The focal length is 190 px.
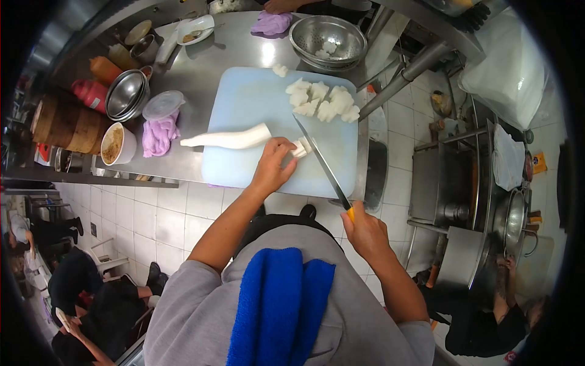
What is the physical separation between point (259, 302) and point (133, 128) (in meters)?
0.64

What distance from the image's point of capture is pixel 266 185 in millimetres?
389

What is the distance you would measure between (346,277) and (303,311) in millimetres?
125

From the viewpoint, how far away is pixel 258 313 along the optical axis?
6.28 inches

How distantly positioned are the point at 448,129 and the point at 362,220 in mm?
1802

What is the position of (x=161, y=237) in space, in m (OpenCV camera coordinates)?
(-1.067, 0.442, 1.294)

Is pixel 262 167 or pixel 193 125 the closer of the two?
pixel 262 167

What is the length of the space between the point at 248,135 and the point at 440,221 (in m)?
1.30

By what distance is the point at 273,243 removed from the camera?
366 mm

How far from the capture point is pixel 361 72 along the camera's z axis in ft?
1.61

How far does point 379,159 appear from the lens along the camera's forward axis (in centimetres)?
89.2

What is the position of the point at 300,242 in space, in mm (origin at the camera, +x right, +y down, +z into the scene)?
(27, 112, 360)

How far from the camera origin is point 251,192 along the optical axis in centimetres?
39.4

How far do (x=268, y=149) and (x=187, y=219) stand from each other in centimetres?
121.7

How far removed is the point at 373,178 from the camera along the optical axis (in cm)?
92.8

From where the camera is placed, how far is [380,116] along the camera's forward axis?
82.0cm

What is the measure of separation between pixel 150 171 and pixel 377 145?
1035 mm

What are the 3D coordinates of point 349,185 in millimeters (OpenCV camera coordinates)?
(156, 1, 448)

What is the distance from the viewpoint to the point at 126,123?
0.44 metres
